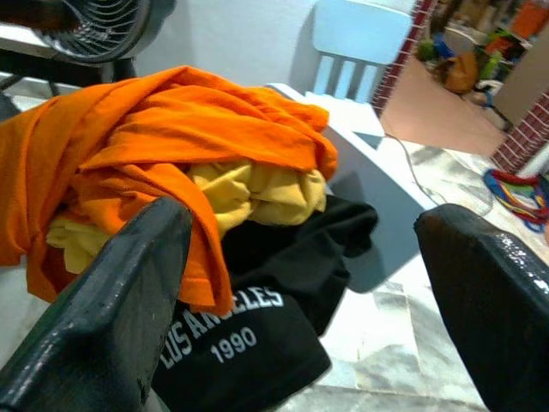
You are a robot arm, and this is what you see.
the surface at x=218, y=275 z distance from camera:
0.29 m
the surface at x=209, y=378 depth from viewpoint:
0.30 m
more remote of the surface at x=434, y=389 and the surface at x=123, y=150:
The surface at x=434, y=389
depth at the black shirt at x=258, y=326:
0.31 m
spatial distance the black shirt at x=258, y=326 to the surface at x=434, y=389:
0.89 m
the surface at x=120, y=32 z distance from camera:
0.59 m
